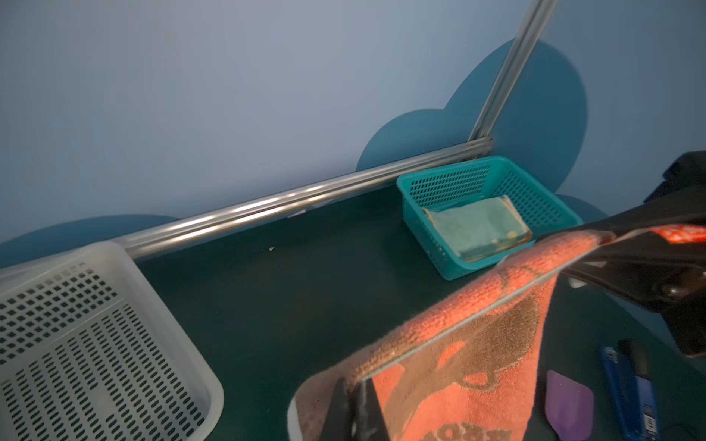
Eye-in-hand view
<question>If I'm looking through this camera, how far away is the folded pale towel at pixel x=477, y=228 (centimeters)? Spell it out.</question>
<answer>Fifty-eight centimetres.</answer>
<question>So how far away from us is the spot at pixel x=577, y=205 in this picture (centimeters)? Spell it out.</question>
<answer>Sixty centimetres.</answer>
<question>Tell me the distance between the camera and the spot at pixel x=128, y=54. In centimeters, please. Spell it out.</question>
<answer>Thirty-two centimetres.</answer>
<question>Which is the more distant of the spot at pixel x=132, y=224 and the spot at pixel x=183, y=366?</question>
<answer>The spot at pixel x=132, y=224.</answer>
